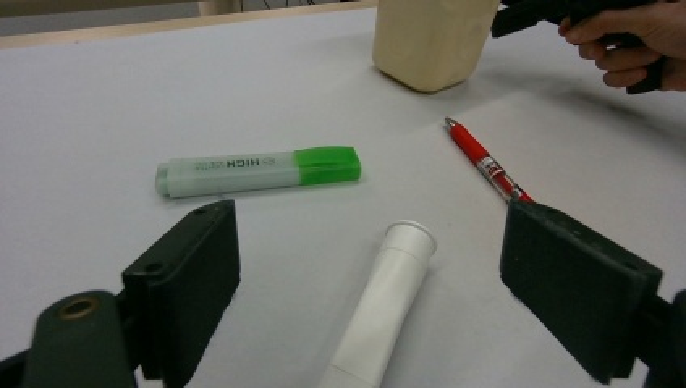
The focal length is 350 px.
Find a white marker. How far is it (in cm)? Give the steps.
Position in the image: (377, 311)
Opposite edges: (359, 301), (403, 320)
Size in the image = sqrt((403 - 359)^2 + (320 - 301)^2) = 48 px
True size: about 2.0 cm
Distance from the camera = focal length * true size / size in the image = 350 * 2.0 / 48 = 14.6 cm
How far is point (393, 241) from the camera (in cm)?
16.7
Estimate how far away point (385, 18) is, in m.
0.311
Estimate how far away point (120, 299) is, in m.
0.063
